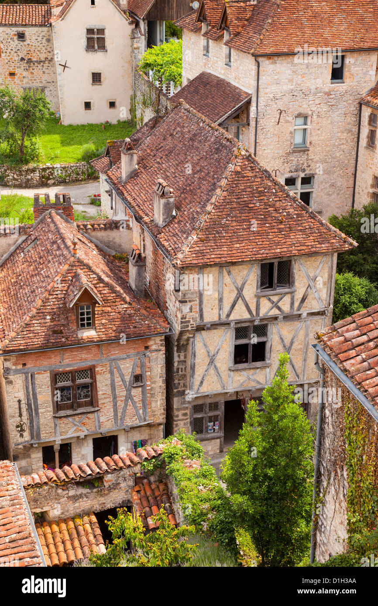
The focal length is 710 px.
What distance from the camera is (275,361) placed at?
21.7 metres

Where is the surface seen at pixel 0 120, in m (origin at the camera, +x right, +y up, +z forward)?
(-12.26, 11.83, 46.22)

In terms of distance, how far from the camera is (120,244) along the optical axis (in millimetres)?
24406

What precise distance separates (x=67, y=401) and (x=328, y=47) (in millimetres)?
17957

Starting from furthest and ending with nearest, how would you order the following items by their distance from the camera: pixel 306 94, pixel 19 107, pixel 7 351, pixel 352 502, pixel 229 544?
1. pixel 19 107
2. pixel 306 94
3. pixel 7 351
4. pixel 229 544
5. pixel 352 502

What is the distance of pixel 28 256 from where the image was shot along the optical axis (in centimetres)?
2219

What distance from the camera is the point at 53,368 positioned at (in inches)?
761

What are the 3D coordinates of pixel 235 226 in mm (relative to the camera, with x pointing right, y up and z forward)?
(1300, 2142, 19906)

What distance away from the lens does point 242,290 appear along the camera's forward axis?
20.3 m

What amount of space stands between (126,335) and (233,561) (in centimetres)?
731

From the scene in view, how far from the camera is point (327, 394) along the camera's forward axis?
501 inches

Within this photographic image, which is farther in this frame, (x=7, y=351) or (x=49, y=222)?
(x=49, y=222)

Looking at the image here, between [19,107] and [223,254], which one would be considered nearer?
[223,254]

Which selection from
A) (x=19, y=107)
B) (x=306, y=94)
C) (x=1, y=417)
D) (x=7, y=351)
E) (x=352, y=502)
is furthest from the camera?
(x=19, y=107)

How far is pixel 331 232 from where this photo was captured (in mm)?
20562

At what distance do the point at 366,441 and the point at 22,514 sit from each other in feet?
19.5

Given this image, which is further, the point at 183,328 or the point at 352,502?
the point at 183,328

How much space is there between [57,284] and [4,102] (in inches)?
973

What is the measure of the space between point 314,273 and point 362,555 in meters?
10.9

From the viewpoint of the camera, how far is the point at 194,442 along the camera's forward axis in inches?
715

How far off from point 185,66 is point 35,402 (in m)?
22.9

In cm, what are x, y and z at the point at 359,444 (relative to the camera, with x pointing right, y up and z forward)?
(280, -233, 1173)

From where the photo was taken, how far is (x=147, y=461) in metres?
17.5
